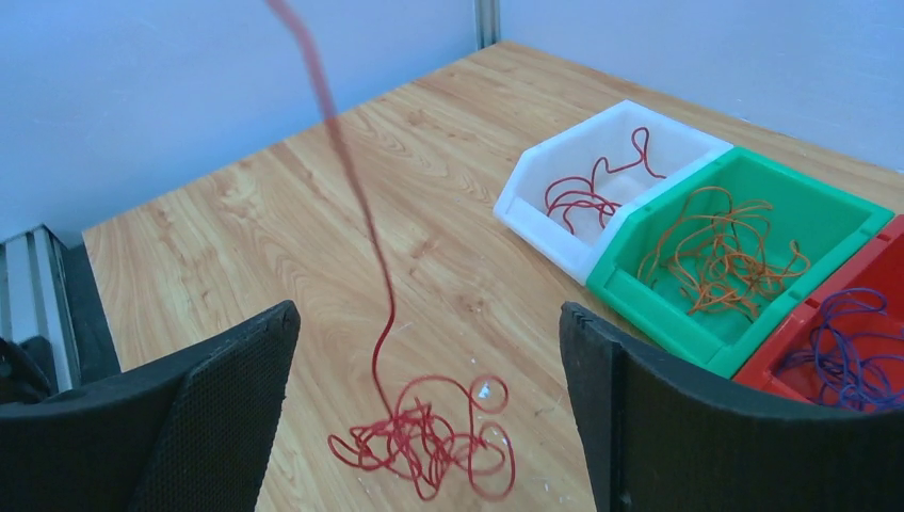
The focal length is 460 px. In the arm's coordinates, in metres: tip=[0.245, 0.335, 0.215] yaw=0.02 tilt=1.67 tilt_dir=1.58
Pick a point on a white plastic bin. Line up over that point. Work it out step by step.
White plastic bin: at (682, 148)
Spot straight below the gripper: below the picture
Offset right in the picture ~ 0.214 m
Offset up in the picture ~ 0.287 m
Picture right, in the arm's axes = (cos(yaw), sin(yaw)) = (cos(0.02), sin(0.02)) = (1.000, 0.020)
Picture up, in the arm's axes = (-sin(yaw), cos(yaw)) = (-0.020, 1.000)
Move = offset right * picture right + offset up * picture up = 0.214 * (1.000, 0.020) + 0.287 * (-0.020, 1.000) = (0.208, 0.291) m
Target = tip + move = (0.245, 0.335) + (0.208, 0.291) = (0.453, 0.626) m
Distance to move = sqrt(0.208**2 + 0.291**2) = 0.358 m
Lined up to begin with (within 0.02 m)? 0.358 >= 0.02, so no
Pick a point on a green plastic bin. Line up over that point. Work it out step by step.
Green plastic bin: at (823, 218)
Spot straight below the gripper: below the picture
Offset right in the picture ~ 0.285 m
Offset up in the picture ~ 0.181 m
Picture right, in the arm's axes = (cos(yaw), sin(yaw)) = (cos(0.02), sin(0.02)) = (1.000, 0.020)
Picture up, in the arm's axes = (-sin(yaw), cos(yaw)) = (-0.020, 1.000)
Move = offset right * picture right + offset up * picture up = 0.285 * (1.000, 0.020) + 0.181 * (-0.020, 1.000) = (0.281, 0.187) m
Target = tip + move = (0.245, 0.335) + (0.281, 0.187) = (0.526, 0.522) m
Distance to move = sqrt(0.281**2 + 0.187**2) = 0.338 m
Lined up to begin with (within 0.02 m)? 0.338 >= 0.02, so no
